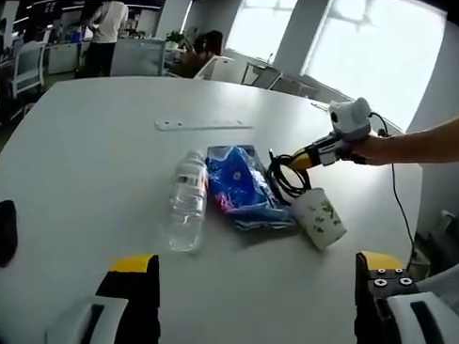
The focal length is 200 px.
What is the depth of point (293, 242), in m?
0.288
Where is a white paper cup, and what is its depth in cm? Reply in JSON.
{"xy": [313, 211], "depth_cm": 28.7}
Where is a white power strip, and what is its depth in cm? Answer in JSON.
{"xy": [163, 124], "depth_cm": 45.5}
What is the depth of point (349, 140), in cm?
36.0
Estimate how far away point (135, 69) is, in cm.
120.7
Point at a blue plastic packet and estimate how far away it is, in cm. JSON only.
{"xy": [238, 185], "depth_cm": 30.7}
